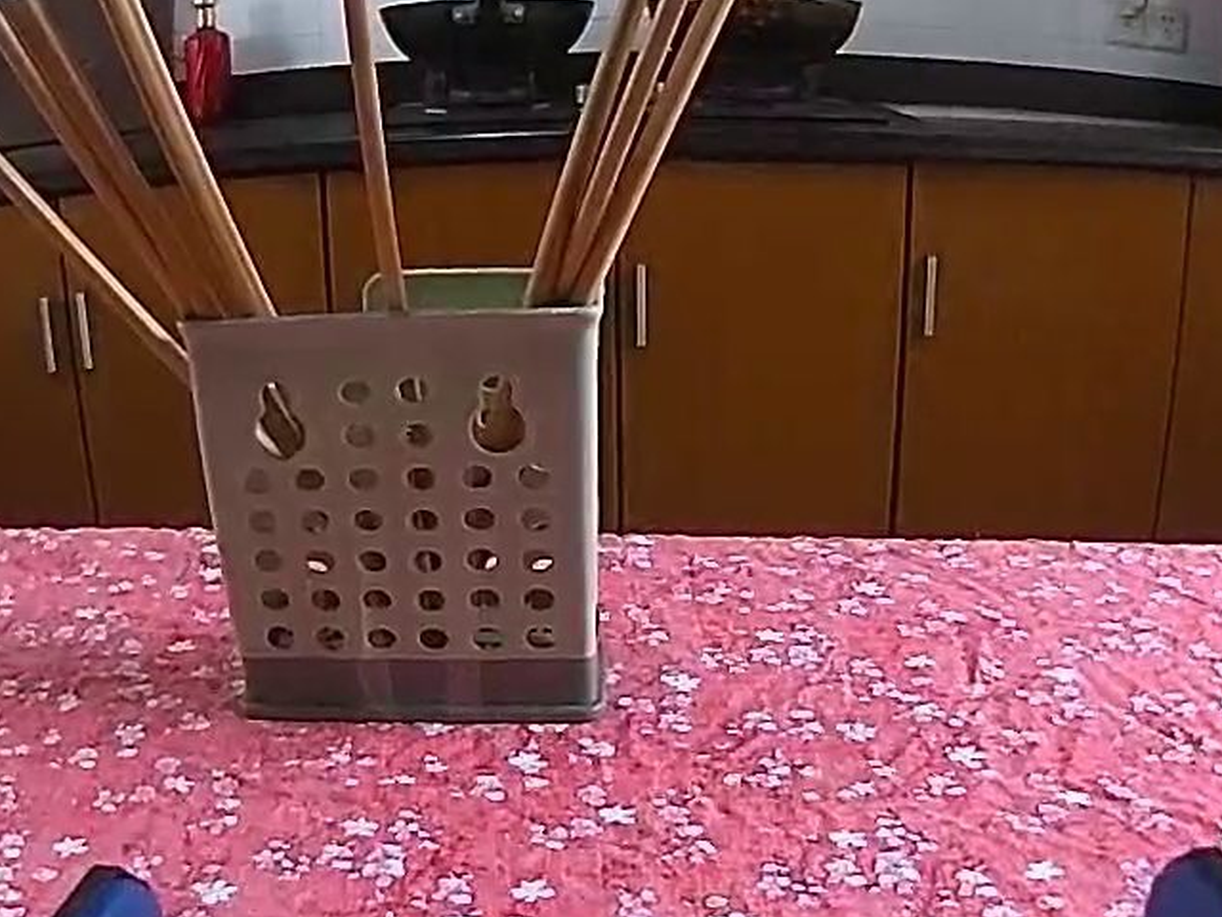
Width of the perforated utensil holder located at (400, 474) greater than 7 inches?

No

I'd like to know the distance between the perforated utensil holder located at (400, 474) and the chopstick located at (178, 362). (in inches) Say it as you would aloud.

Three inches

